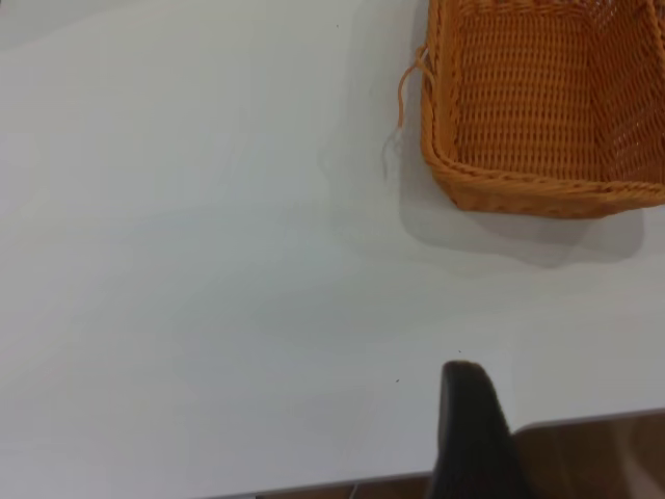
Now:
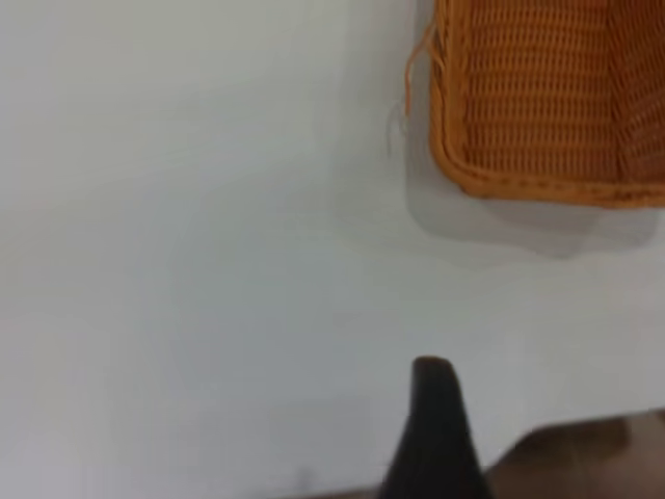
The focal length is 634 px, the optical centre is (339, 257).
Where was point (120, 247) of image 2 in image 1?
[124, 252]
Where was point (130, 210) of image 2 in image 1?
[137, 219]
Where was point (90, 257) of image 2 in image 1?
[96, 260]
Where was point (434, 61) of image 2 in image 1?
[426, 78]
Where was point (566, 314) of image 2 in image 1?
[558, 320]
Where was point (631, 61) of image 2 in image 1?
[611, 92]
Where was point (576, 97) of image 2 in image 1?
[561, 125]
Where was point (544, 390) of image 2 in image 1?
[538, 392]
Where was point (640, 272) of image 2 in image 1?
[629, 282]
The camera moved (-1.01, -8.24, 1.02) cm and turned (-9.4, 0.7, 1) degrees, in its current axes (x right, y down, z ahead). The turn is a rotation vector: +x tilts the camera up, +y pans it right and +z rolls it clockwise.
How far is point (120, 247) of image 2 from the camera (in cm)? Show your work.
Same point in image 1: (124, 252)
Lens distortion: small
Without the rotation = (124, 252) rotated by (9.4, -0.7, -1) degrees = (111, 151)
Shift in y = 151 - 247 = -96 px
Pixels from centre = 151 - 257 = -106 px
Depth = (focal length * move down - pixels from centre * move ahead) / shift = (634 * (-8.24) - (-106) * 1.02) / (-96) = (-5224.16 - (-108.12)) / (-96) = -5116.04 / (-96) = 53.3 cm
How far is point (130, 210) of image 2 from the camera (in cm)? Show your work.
Same point in image 1: (137, 219)
Lens distortion: small
Without the rotation = (137, 219) rotated by (9.4, -0.7, -1) degrees = (122, 116)
Shift in y = 116 - 210 = -94 px
Pixels from centre = 116 - 257 = -141 px
Depth = (focal length * move down - pixels from centre * move ahead) / shift = (634 * (-8.24) - (-141) * 1.02) / (-94) = (-5224.16 - (-143.82)) / (-94) = -5080.34 / (-94) = 54.0 cm
